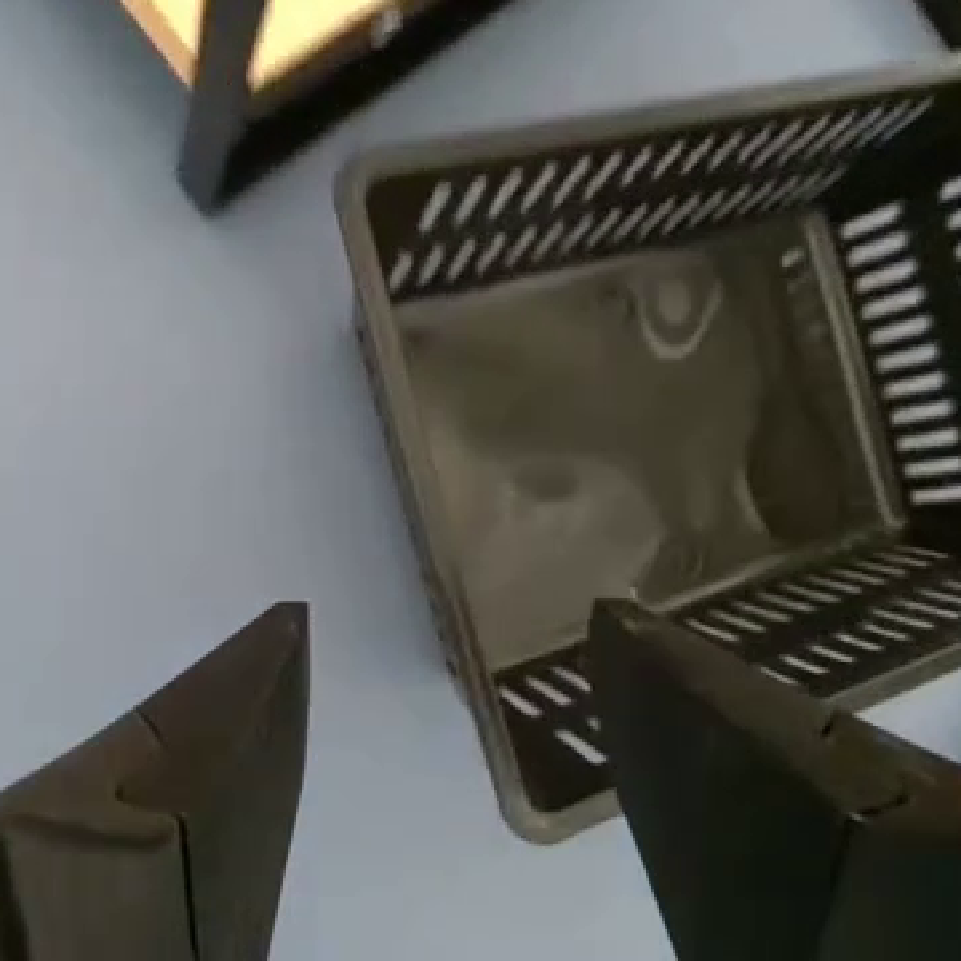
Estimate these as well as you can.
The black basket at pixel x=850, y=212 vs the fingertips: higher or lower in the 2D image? higher
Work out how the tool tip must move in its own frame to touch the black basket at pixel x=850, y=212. right 4.4 in, up 1.7 in and forward 5.1 in
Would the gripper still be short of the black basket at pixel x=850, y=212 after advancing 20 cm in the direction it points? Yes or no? no
